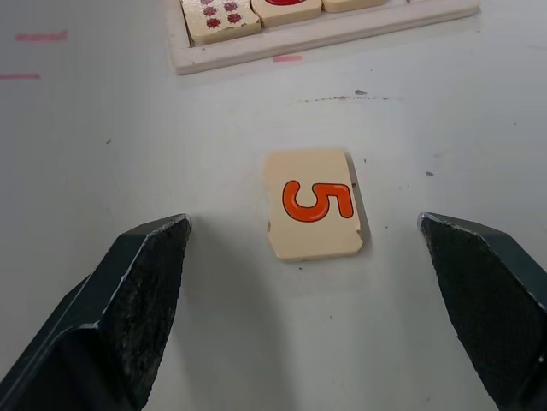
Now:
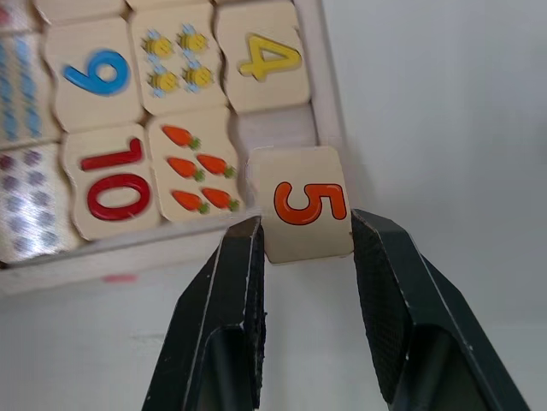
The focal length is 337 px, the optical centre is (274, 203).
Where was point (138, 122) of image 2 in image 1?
out of view
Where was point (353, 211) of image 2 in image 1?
on the gripper
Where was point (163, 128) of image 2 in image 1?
out of view
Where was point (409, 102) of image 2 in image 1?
out of view
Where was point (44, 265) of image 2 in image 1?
[227, 41]
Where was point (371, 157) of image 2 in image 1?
out of view
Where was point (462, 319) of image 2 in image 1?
on the gripper
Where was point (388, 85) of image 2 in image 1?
out of view
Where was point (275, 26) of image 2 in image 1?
out of view
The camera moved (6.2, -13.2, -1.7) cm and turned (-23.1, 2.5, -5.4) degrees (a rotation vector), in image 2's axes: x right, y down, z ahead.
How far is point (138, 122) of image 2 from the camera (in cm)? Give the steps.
Match in image 1: out of view, so can't triangulate
Depth by eye ≈ 11.0 cm
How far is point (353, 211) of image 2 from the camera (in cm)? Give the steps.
Match in image 1: it moves with the camera, so can't triangulate
Depth by eye ≈ 9.8 cm
